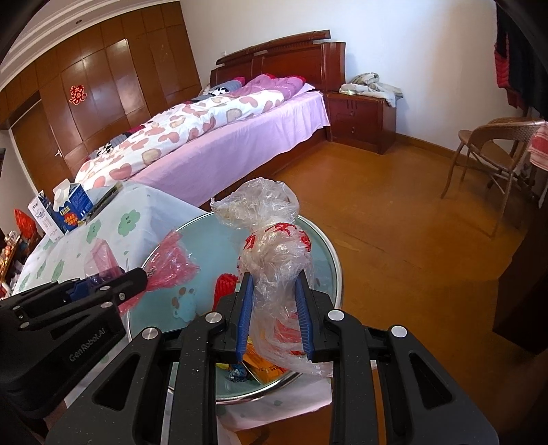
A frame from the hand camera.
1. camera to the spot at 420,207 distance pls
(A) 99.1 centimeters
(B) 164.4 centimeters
A
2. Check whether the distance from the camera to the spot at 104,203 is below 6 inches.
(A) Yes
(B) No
B
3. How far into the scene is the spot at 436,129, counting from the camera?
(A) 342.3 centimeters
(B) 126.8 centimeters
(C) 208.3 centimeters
B
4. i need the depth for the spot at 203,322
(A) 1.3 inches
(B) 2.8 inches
B
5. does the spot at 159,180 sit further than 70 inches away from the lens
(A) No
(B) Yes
A
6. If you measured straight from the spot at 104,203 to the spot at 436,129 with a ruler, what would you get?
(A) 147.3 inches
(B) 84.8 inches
B
